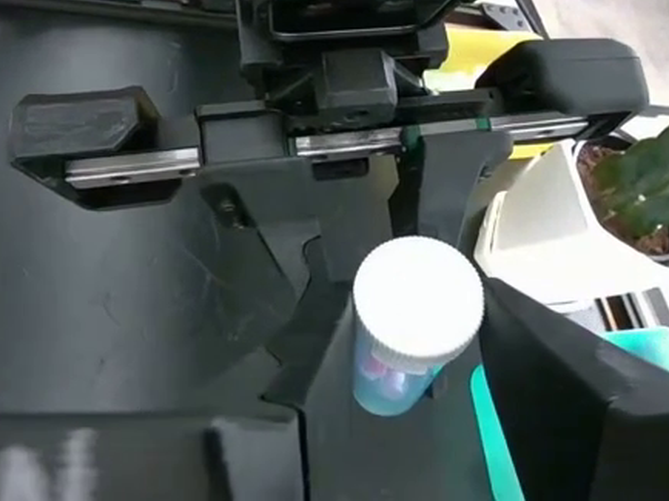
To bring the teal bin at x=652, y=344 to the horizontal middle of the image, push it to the left.
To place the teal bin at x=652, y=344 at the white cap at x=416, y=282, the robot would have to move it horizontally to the left in the image.
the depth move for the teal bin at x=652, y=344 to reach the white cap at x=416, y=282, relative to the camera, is closer
